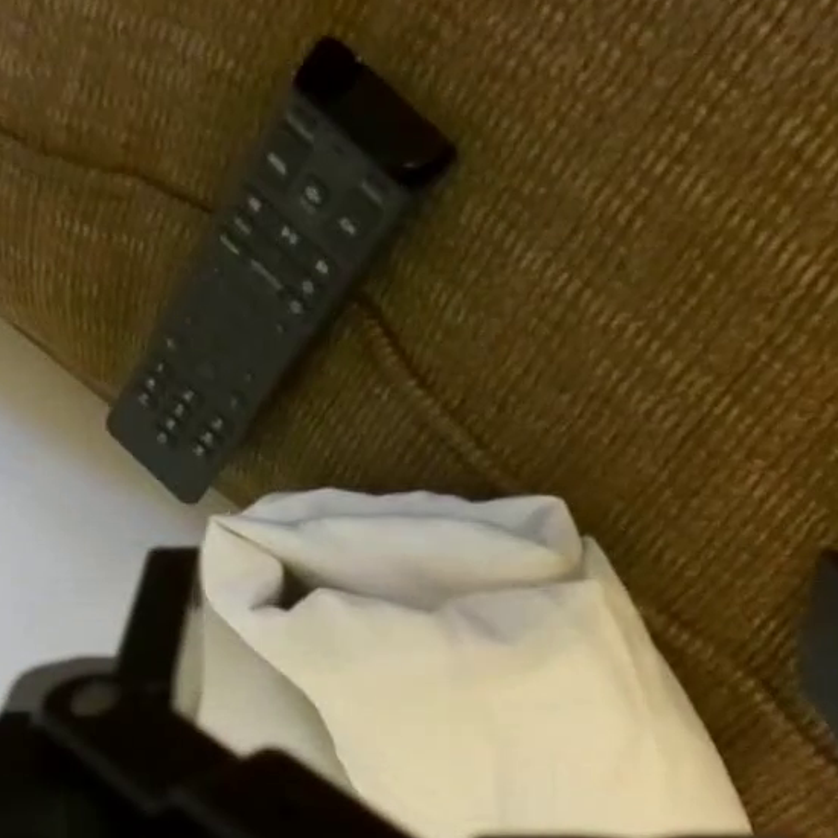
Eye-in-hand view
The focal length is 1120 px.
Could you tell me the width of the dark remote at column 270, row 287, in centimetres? About 4.4 centimetres across.
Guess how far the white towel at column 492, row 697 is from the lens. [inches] Close to 10.6 inches.
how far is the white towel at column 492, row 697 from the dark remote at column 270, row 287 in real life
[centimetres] Roughly 13.3 centimetres in a straight line.
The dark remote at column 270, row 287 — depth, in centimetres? The depth is 32.5 centimetres.
